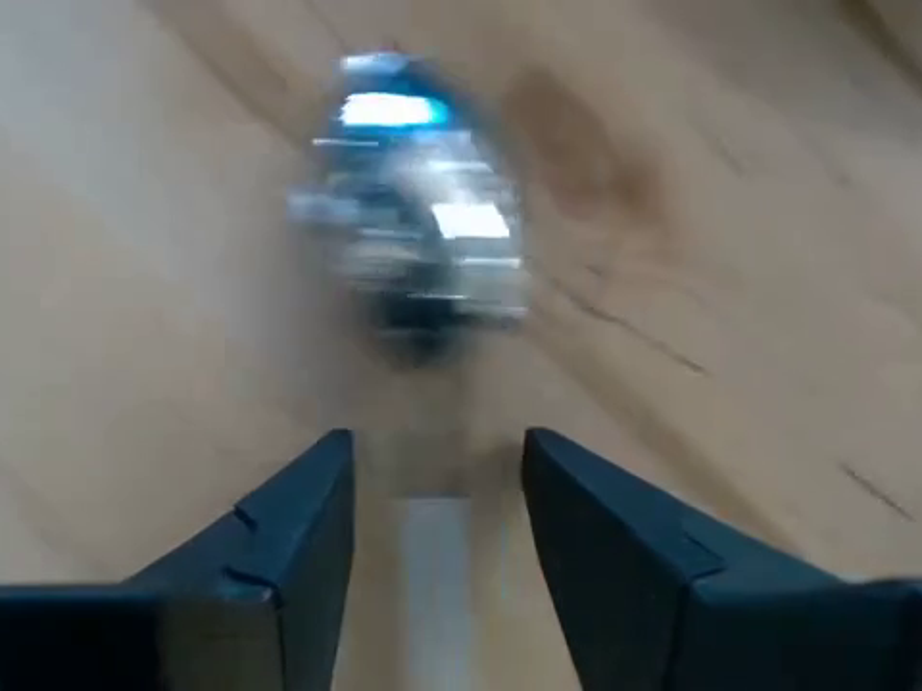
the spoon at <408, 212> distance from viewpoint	10 cm
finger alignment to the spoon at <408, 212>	1 cm left and 4 cm up
